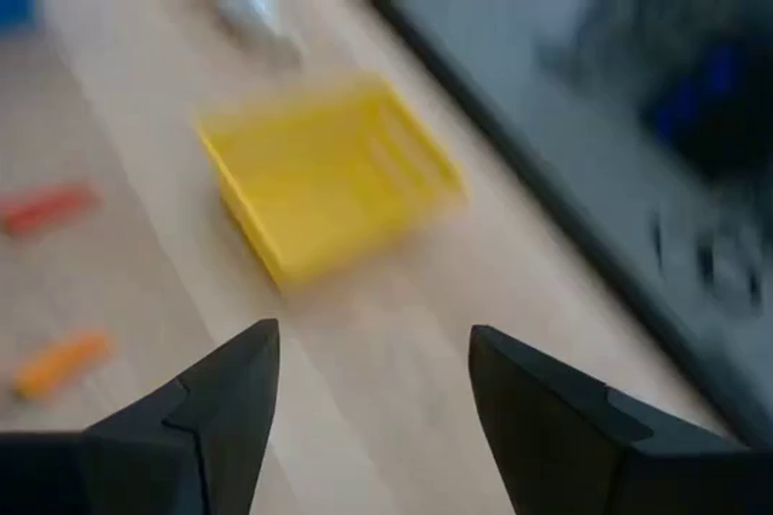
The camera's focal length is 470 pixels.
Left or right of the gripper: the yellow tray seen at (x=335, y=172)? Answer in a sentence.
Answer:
Pretty sure it's left.
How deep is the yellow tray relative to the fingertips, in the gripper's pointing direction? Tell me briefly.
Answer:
Roughly 27.3 centimeters ahead of the tips.
